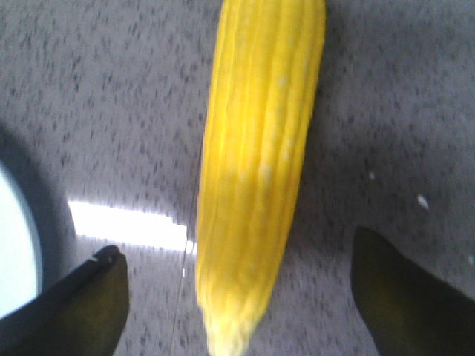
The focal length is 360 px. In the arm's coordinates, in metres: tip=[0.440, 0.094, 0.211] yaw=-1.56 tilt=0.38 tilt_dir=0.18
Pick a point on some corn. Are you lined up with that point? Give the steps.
Corn: pixel (260, 170)
Where the gripper would land: (250, 242)
Error right in the image ≈ 0.005 m
Error up in the image ≈ 0.032 m
Image right, in the arm's axes = (cos(yaw), sin(yaw)) = (cos(-1.56), sin(-1.56)) = (0.011, -1.000)
Image up, in the arm's axes = (-sin(yaw), cos(yaw)) = (1.000, 0.011)
Move = error right × image right + error up × image up = 0.005 × (0.011, -1.000) + 0.032 × (1.000, 0.011) = (0.032, -0.005) m
New position = tip + move = (0.440, 0.094) + (0.032, -0.005) = (0.472, 0.089) m
Length of the move = √(0.032² + (-0.005)²) = 0.032 m
Lined up (within 0.02 m)? 0.032 ≥ 0.02, so no
